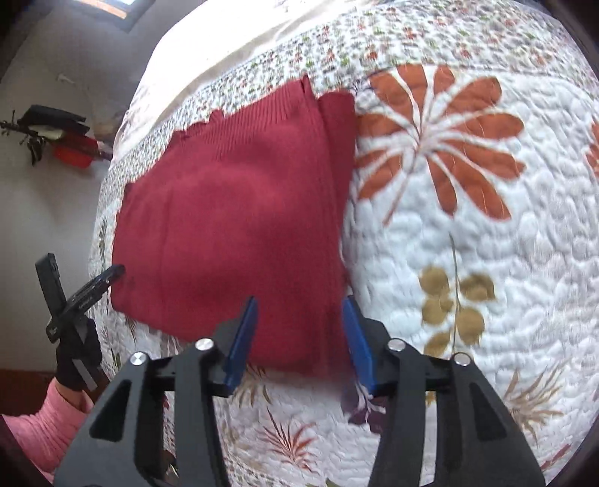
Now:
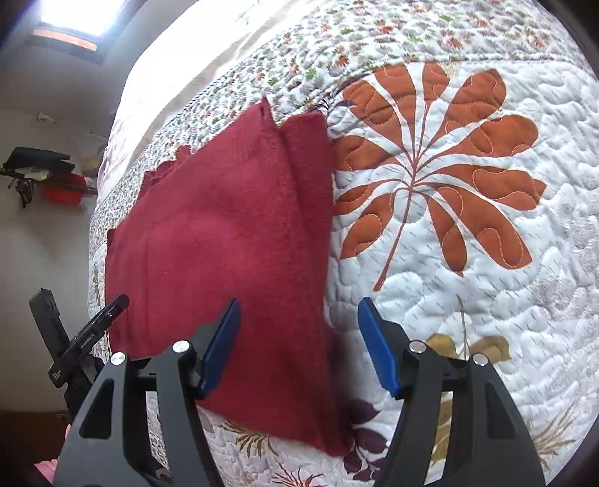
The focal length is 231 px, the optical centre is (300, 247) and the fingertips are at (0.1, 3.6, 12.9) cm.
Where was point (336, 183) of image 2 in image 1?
[358, 146]
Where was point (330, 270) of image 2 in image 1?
[347, 212]
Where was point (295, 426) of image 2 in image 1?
[300, 358]
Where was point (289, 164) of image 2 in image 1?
[323, 127]
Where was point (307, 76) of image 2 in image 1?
[341, 64]
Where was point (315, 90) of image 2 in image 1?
[347, 75]
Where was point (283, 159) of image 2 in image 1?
[319, 122]
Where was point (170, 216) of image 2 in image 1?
[196, 169]
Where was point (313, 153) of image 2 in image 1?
[343, 121]
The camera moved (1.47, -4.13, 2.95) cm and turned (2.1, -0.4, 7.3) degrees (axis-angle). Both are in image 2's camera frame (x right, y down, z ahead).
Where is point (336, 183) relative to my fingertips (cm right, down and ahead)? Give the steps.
Match in image 1: (358, 146)
Lens distortion: too large to triangulate
Depth ≈ 15.1 cm
Right of the camera = (x − centre x) × depth ÷ focal length = (336 − 300) × 15.1 ÷ 231 = 2.4 cm
Down from the camera = (y − centre y) × depth ÷ focal length = (183 − 247) × 15.1 ÷ 231 = -4.2 cm
From the fingertips = (right, down, depth) − fingertips = (2.4, -4.2, 15.1) − (0.1, 3.6, 12.9) = (2.3, -7.8, 2.2) cm
If I closed now, would that point be between the fingertips? no
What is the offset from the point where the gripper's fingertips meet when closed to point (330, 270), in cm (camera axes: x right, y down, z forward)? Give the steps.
Match in image 1: (347, 212)
Lens distortion: small
With the camera's turn undone = (347, 212) rotated by (-2.1, 0.4, -7.3) degrees = (344, 215)
Disparity in y = 215 − 270 = -55 px
Pixels from centre = 215 − 247 = -32 px
Depth = (focal length × move down − pixels from centre × move ahead) ÷ disparity = (231 × (-4.13) − (-32) × 2.95) ÷ (-55) = (-954.03 − (-94.4)) ÷ (-55) = -859.63 ÷ (-55) = 15.6 cm
Right of the camera = (x − centre x) × depth ÷ focal length = (330 − 300) × 15.6 ÷ 231 = 2.0 cm
Down from the camera = (y − centre y) × depth ÷ focal length = (270 − 247) × 15.6 ÷ 231 = 1.6 cm
From the fingertips = (right, down, depth) − fingertips = (2.0, 1.6, 15.6) − (0.1, 3.6, 12.9) = (1.9, -2.0, 2.7) cm
If I closed now, would that point be between the fingertips? no
